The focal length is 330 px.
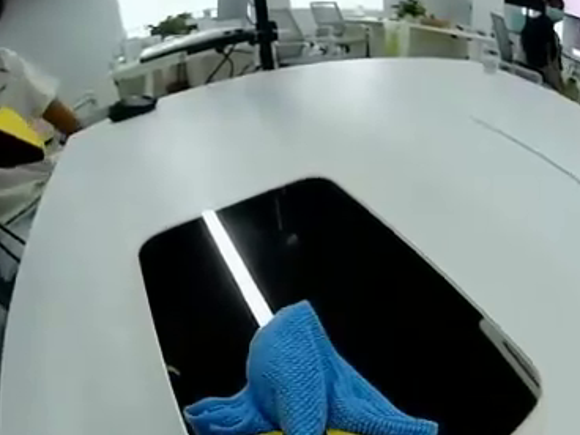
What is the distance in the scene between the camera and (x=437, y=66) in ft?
2.493

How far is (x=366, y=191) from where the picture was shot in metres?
0.269

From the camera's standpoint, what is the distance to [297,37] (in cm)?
280.6

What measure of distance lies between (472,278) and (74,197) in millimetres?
397

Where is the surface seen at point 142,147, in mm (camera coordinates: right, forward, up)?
(-195, 413, 102)

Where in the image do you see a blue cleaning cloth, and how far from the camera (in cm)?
[303,388], 10.8 cm

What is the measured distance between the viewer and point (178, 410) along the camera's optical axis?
132mm

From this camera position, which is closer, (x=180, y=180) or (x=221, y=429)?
(x=221, y=429)

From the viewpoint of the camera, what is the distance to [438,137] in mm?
359

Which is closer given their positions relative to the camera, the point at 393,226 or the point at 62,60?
the point at 393,226

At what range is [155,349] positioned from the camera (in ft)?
0.535

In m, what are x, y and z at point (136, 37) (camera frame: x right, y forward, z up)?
(-1.226, 2.259, 1.569)

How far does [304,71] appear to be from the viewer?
68.3cm

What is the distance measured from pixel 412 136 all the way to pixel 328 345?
302mm

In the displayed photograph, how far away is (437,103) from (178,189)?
40.9 centimetres

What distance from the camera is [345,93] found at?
1.680ft

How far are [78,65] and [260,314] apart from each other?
374.7 centimetres

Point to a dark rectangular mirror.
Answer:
[394,316]

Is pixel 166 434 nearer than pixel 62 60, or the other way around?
pixel 166 434
